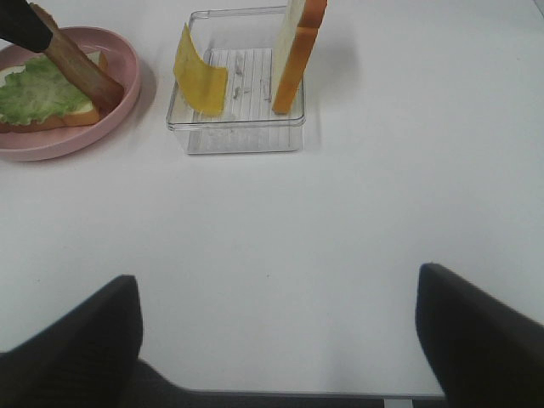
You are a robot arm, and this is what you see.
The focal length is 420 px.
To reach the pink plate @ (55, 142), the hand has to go left.
